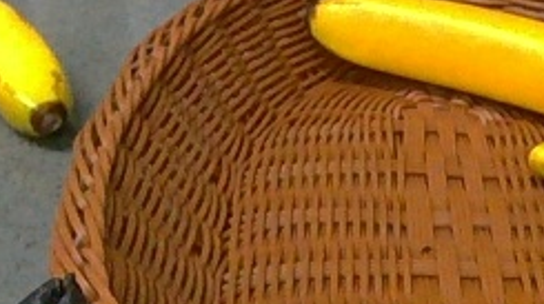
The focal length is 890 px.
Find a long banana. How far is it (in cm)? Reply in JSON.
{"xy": [531, 63], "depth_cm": 38.2}
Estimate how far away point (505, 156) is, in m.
0.379
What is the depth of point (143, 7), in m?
0.550
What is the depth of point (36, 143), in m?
0.414
